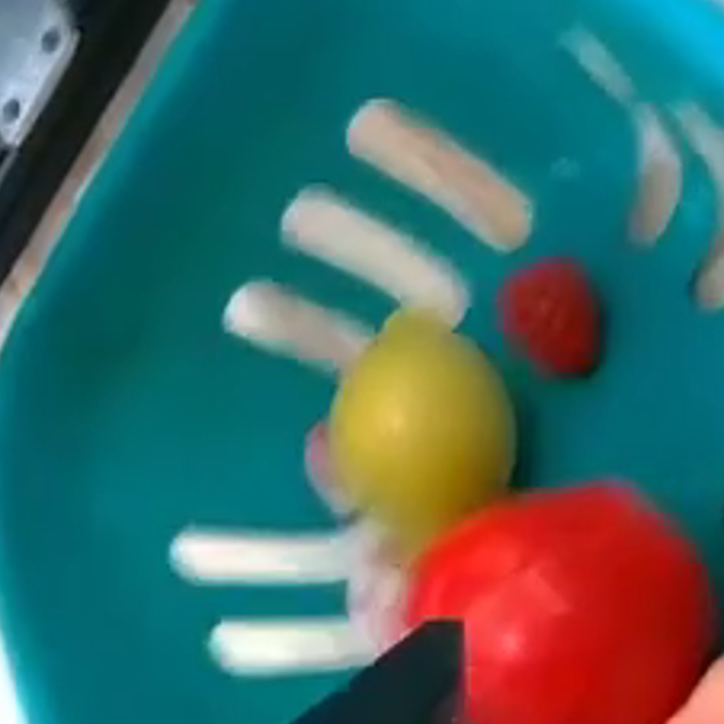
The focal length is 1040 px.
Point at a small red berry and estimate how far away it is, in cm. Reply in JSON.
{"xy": [552, 315], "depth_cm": 23.8}
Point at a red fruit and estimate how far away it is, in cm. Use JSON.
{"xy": [568, 632], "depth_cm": 19.4}
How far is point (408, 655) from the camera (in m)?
0.095
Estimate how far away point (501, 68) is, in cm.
22.3
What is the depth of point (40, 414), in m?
0.224
